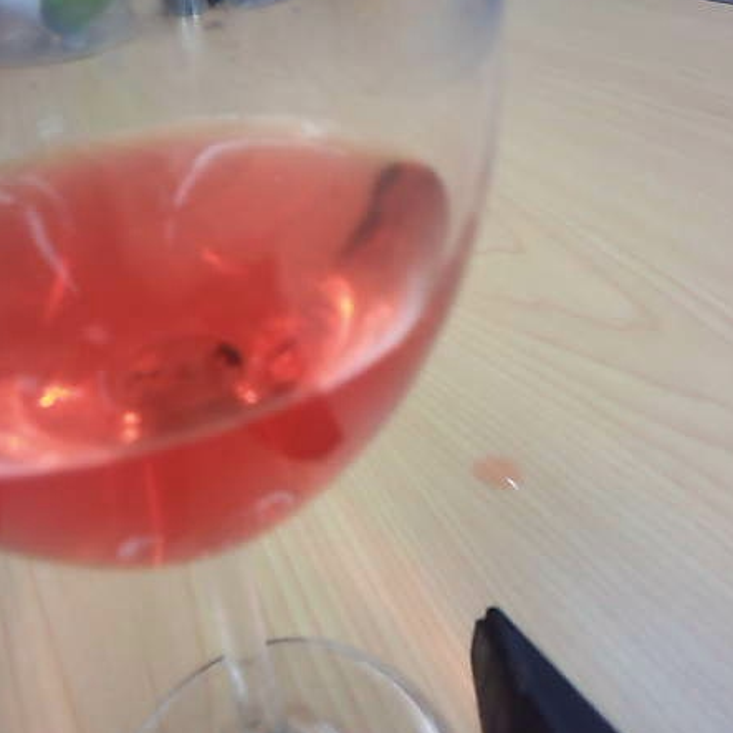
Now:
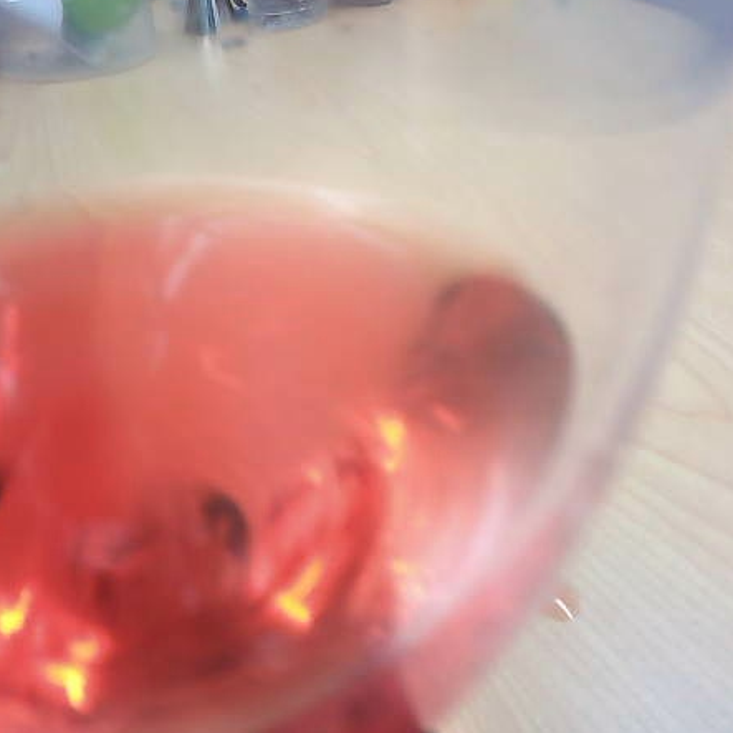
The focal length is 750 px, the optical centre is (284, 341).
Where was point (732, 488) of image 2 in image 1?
[655, 384]
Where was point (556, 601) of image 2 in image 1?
[505, 478]
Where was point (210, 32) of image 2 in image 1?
[187, 13]
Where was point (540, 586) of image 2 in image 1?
[492, 467]
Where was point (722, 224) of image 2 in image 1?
[660, 168]
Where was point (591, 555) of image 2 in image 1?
[535, 441]
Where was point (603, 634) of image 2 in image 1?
[543, 499]
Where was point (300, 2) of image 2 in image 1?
out of view
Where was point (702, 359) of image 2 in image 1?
[636, 283]
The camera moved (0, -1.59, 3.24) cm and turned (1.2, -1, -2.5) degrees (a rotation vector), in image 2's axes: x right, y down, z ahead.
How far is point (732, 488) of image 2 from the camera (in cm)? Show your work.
In image 1: (655, 384)
Lens distortion: small
With the camera's turn undone = (655, 384) rotated by (-1.2, 1, 2.5) degrees = (669, 417)
Disparity in y = 417 - 488 = -71 px
Pixels from centre = 417 - 341 = 76 px
Depth = (focal length × move down - pixels from centre × move ahead) / disparity = (750 × (-1.59) - 76 × 3.24) / (-71) = (-1192.5 - 246.24) / (-71) = -1438.74 / (-71) = 20.3 cm
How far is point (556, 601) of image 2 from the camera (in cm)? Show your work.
In image 1: (505, 478)
Lens distortion: small
With the camera's turn undone = (505, 478) rotated by (-1.2, 1, 2.5) degrees = (514, 505)
Disparity in y = 505 - 601 = -96 px
Pixels from centre = 505 - 341 = 164 px
Depth = (focal length × move down - pixels from centre × move ahead) / disparity = (750 × (-1.59) - 164 × 3.24) / (-96) = (-1192.5 - 531.36) / (-96) = -1723.86 / (-96) = 18.0 cm
